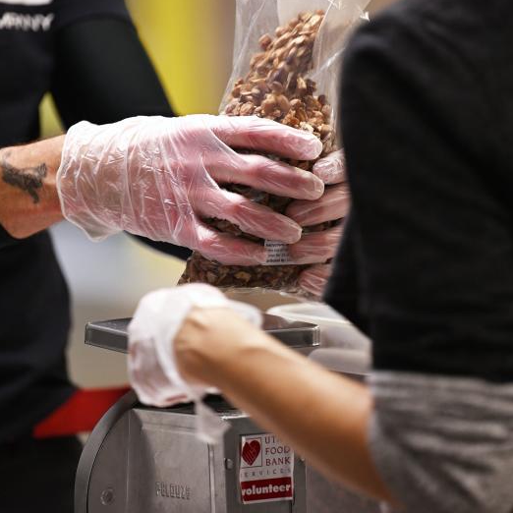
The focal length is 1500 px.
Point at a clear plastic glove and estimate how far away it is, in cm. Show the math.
Pixel: (185, 180)
Edge pixels: (57, 176), (322, 186)
Span in the image = sqrt((322 - 57)^2 + (186 - 176)^2) = 265 px
True span: about 20.3 cm
Depth = focal length * true span / span in the image = 1500 * 20.3 / 265 = 114.9 cm
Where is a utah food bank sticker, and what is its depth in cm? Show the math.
Pixel: (265, 470)
Edge pixels: (261, 434), (269, 501)
Span in the image = sqrt((269 - 261)^2 + (501 - 434)^2) = 67 px
True span: about 4.8 cm
Depth = focal length * true span / span in the image = 1500 * 4.8 / 67 = 107.5 cm
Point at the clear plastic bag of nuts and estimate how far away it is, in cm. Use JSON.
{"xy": [283, 96], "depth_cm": 112.6}
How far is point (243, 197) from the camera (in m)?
1.126
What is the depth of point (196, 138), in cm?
112.6
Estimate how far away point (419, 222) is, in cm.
82.0
